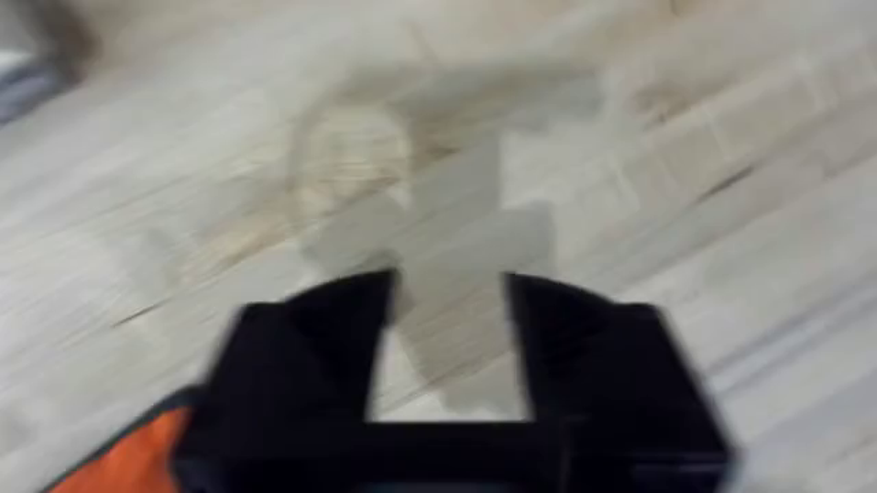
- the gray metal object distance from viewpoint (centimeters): 26.2
